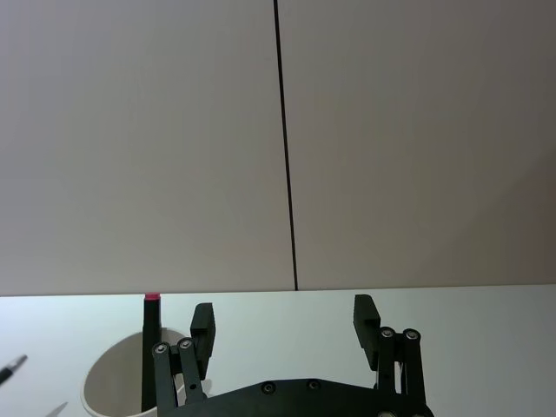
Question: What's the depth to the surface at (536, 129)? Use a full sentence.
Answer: The depth of the surface at (536, 129) is 39.5 centimetres.

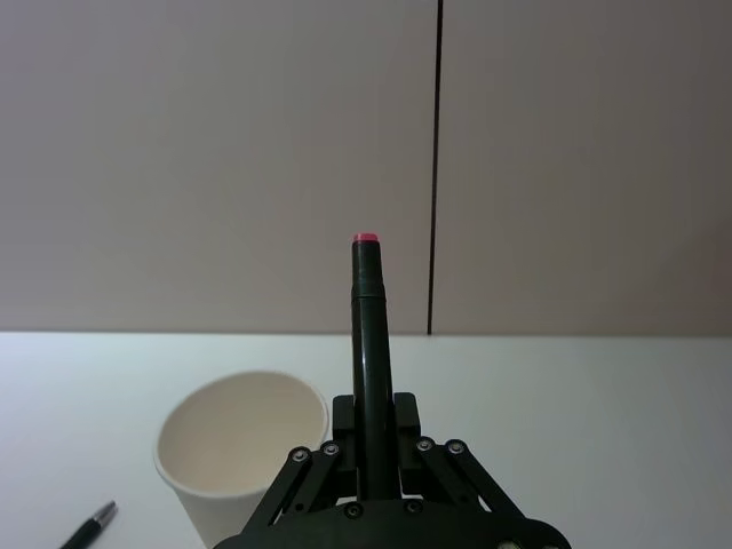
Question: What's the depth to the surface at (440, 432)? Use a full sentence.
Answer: The depth of the surface at (440, 432) is 38.2 centimetres.

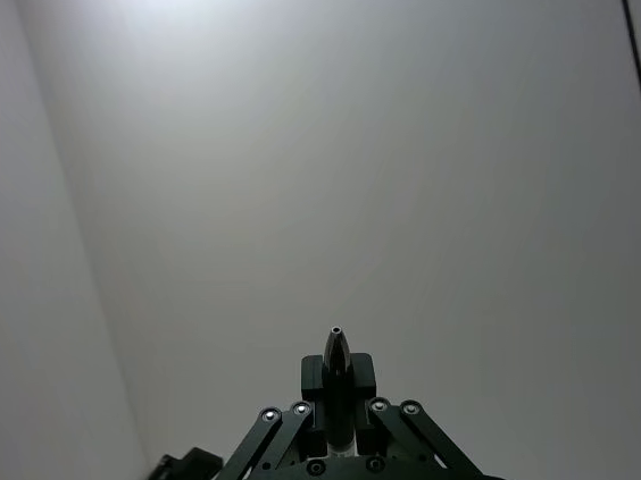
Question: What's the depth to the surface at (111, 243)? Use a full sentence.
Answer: The depth of the surface at (111, 243) is 83.8 centimetres.

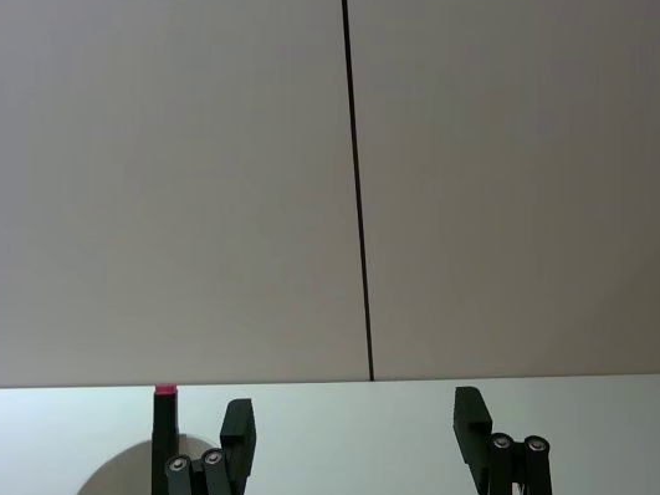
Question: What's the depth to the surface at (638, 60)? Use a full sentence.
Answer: The depth of the surface at (638, 60) is 37.1 centimetres.

